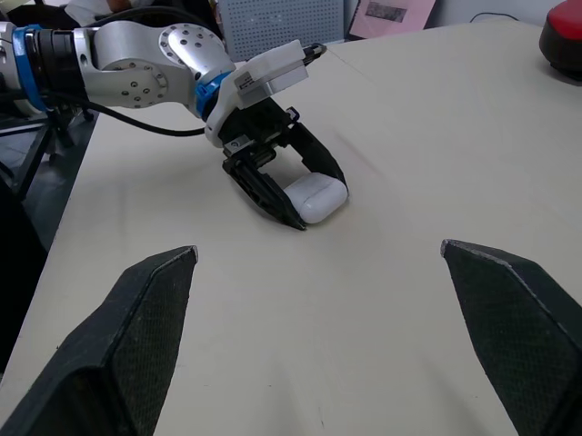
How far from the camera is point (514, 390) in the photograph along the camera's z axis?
0.233ft

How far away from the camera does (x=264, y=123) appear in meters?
0.31

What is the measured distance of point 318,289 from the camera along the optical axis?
26.1cm

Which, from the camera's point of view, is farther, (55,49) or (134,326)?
(55,49)

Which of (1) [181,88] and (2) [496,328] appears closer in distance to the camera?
(2) [496,328]

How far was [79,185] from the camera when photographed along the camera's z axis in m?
0.42

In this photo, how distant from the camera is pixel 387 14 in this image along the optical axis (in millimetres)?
1110

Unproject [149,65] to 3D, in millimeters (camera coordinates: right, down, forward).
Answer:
(-123, -130, 297)

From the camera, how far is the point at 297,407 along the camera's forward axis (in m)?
0.20

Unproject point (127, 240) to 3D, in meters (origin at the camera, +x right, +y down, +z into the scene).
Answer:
(-0.161, 0.022, 0.338)

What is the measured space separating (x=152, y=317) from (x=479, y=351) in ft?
0.25

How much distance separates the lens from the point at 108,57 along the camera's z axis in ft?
0.94

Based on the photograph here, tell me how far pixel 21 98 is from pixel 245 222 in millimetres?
214

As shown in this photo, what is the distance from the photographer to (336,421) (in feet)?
0.62

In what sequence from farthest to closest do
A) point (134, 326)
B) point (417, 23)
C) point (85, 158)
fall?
1. point (417, 23)
2. point (85, 158)
3. point (134, 326)

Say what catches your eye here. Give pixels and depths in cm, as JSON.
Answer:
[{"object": "case", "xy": [318, 195], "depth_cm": 30.8}]

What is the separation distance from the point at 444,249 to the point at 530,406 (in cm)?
4.7

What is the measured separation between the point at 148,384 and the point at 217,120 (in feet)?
0.85
